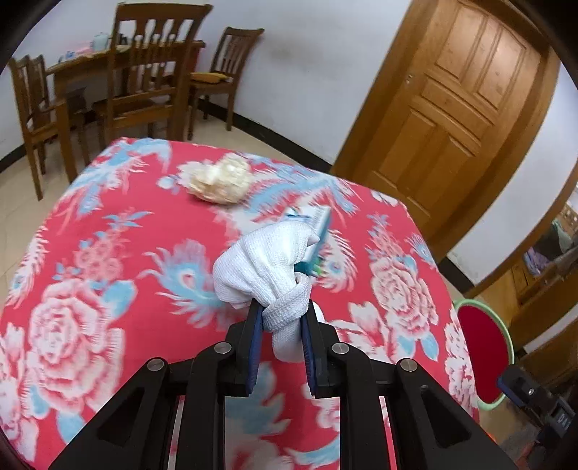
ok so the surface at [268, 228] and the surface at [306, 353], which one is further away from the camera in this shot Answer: the surface at [268, 228]
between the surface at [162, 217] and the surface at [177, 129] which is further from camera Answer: the surface at [177, 129]
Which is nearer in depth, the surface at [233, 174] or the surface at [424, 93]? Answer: the surface at [233, 174]
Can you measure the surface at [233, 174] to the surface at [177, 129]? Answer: 124.4 cm
